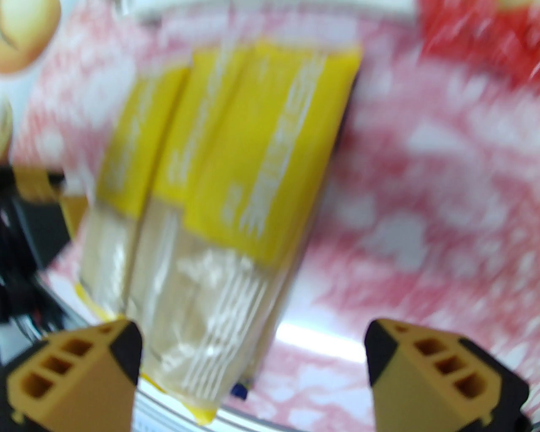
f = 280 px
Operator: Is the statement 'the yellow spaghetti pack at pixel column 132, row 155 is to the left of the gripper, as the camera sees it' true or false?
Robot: True.
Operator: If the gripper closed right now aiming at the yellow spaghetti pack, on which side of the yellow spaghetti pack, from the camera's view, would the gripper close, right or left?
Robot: Right.
